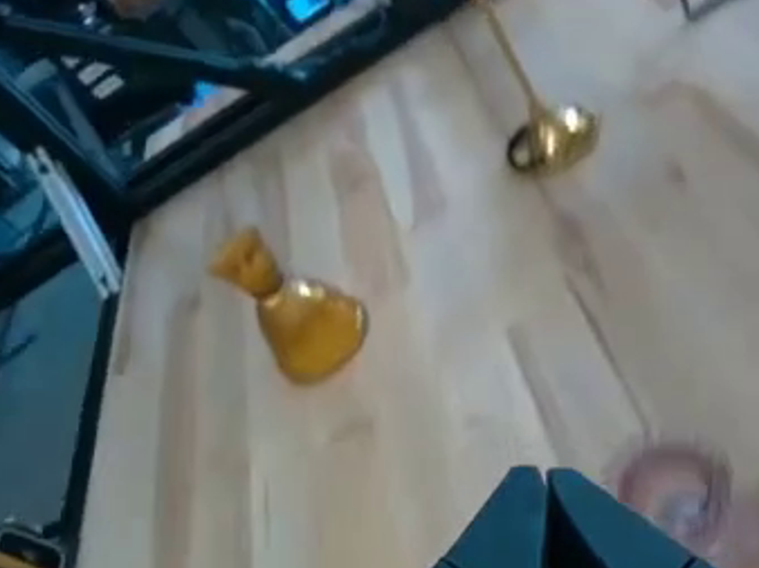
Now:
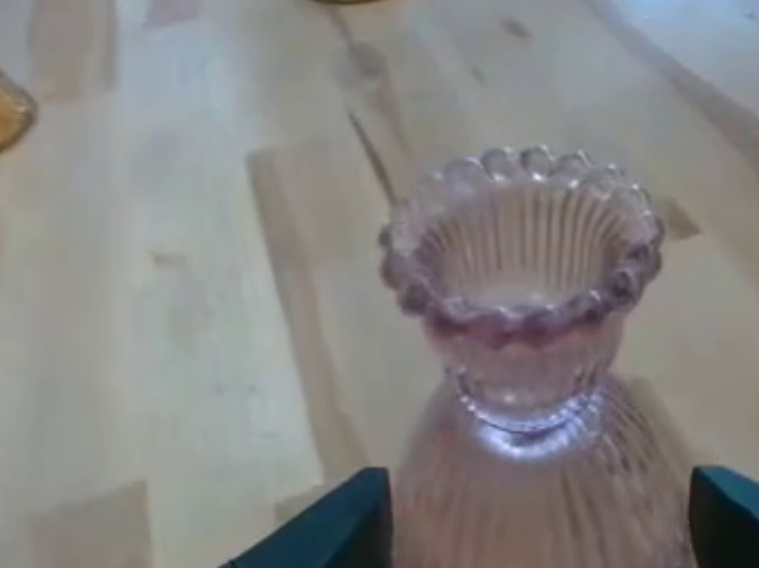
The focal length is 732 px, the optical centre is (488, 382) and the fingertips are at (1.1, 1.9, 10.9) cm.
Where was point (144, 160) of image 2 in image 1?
[441, 345]
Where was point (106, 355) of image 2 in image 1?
[456, 495]
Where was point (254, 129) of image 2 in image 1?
[507, 306]
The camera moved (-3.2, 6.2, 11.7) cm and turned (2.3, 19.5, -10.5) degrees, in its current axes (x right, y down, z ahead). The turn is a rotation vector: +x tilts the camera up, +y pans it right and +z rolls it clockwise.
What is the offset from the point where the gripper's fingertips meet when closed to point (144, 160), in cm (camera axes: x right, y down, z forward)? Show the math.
Match in image 1: (441, 345)
Lens distortion: small
Without the rotation = (441, 345) rotated by (-2.3, -19.5, 10.5) degrees = (182, 340)
Disparity in y = 340 - 160 = 180 px
Pixels from centre = 340 - 382 = -42 px
Depth = (focal length * move down - pixels from centre * move ahead) / disparity = (732 * 6.2 - (-42) * 11.7) / 180 = (4538.4 - (-491.4)) / 180 = 5029.8 / 180 = 27.9 cm
Right of the camera = (x - centre x) * depth / focal length = (144 - 488) * 27.9 / 732 = -13.1 cm
Down from the camera = (y - centre y) * depth / focal length = (160 - 382) * 27.9 / 732 = -8.5 cm
From the fingertips = (right, down, depth) - fingertips = (-13.1, -8.5, 27.9) - (1.1, 1.9, 10.9) = (-14.2, -10.4, 17.0) cm
Would closing now pinch that exact spot? no
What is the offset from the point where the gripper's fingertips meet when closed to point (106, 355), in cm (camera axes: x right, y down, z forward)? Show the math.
Match in image 1: (456, 495)
Lens distortion: small
Without the rotation = (456, 495) rotated by (-2.3, -19.5, 10.5) degrees = (167, 503)
Disparity in y = 503 - 355 = 148 px
Pixels from centre = 503 - 382 = 121 px
Depth = (focal length * move down - pixels from centre * move ahead) / disparity = (732 * 6.2 - 121 * 11.7) / 148 = (4538.4 - 1415.7) / 148 = 3122.7 / 148 = 21.1 cm
Right of the camera = (x - centre x) * depth / focal length = (106 - 488) * 21.1 / 732 = -11.0 cm
Down from the camera = (y - centre y) * depth / focal length = (355 - 382) * 21.1 / 732 = -0.8 cm
From the fingertips = (right, down, depth) - fingertips = (-11.0, -0.8, 21.1) - (1.1, 1.9, 10.9) = (-12.1, -2.7, 10.2) cm
Would closing now pinch that exact spot? no
